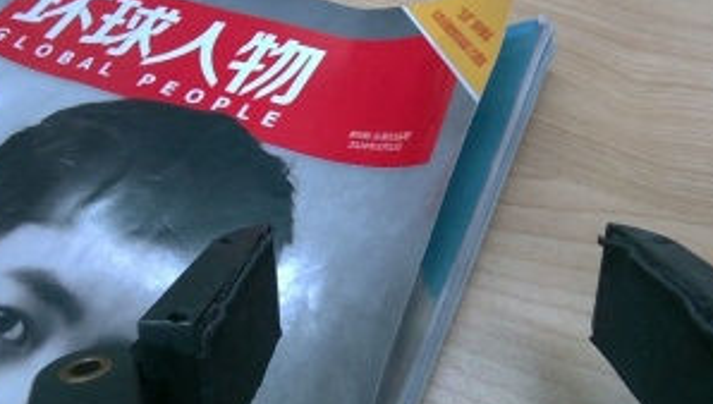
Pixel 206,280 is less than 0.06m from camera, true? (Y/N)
N
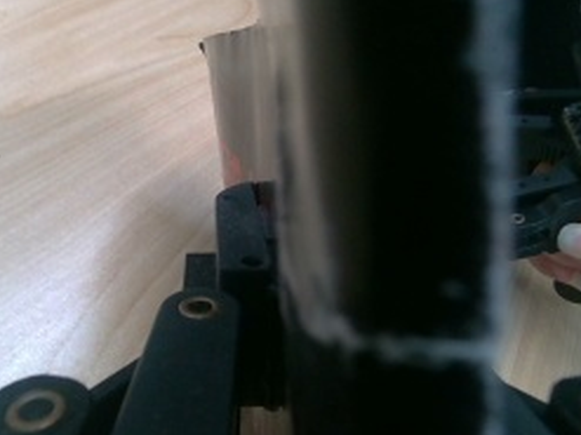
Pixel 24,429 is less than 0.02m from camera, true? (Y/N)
N
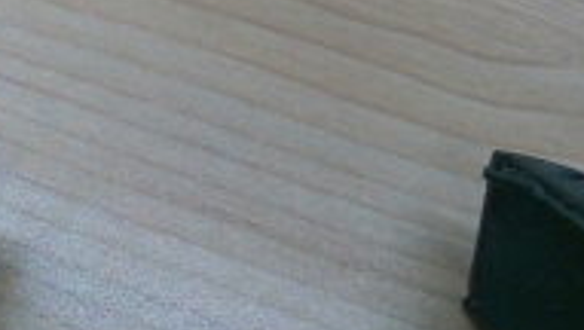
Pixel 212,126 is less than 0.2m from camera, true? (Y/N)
Y
